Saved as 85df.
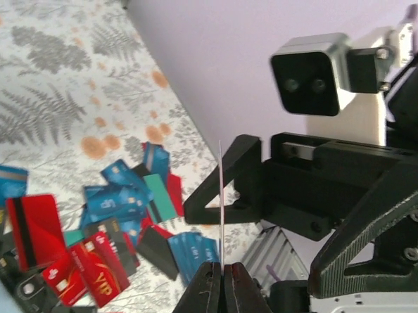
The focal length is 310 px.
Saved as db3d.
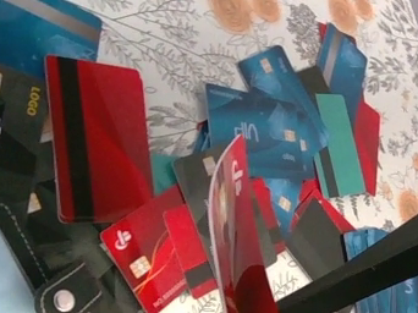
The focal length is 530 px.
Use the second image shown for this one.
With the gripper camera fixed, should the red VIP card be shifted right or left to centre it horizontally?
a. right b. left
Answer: a
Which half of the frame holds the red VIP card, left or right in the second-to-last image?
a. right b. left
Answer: b
